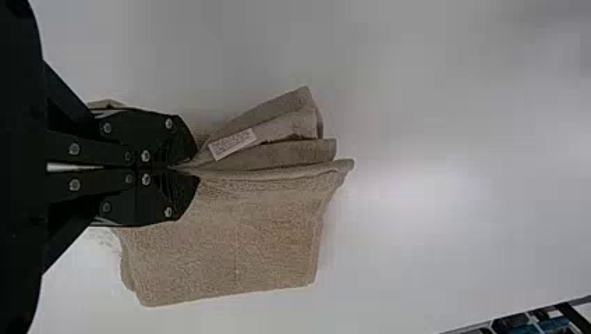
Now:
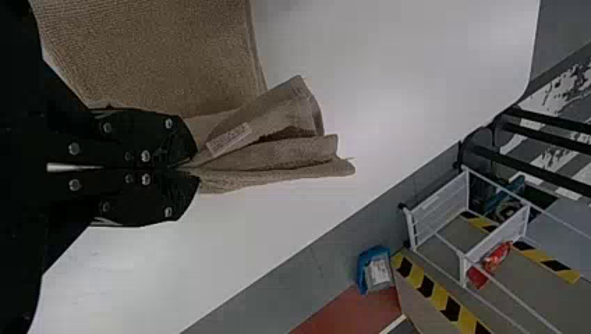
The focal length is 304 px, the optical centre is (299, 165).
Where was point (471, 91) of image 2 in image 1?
[530, 277]
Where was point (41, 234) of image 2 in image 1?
on the gripper
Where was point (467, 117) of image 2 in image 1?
[515, 300]
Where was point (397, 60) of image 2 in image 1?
[456, 236]
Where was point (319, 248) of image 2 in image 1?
hidden
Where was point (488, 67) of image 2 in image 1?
[560, 261]
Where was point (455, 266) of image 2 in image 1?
out of view
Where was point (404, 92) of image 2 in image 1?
[452, 265]
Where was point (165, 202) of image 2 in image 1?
on the gripper
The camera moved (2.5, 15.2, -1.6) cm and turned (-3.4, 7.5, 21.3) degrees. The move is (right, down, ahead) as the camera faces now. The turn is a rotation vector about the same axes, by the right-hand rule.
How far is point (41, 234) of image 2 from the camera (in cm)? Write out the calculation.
Match in image 1: it moves with the camera, so can't triangulate
Estimated depth ~ 9.7 cm
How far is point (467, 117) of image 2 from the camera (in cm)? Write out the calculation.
Match in image 1: (515, 300)
Lens distortion: small
Without the rotation = (515, 300) rotated by (3.4, -7.5, -21.3) degrees = (485, 198)
Parallax in y = 198 - 117 = 81 px
Pixels from centre = 198 - 165 = 33 px
Depth = (focal length * move down - pixels from centre * move ahead) / parallax = (304 * 15.2 - 33 * (-1.6)) / 81 = (4620.8 - (-52.8)) / 81 = 4673.6 / 81 = 57.7 cm
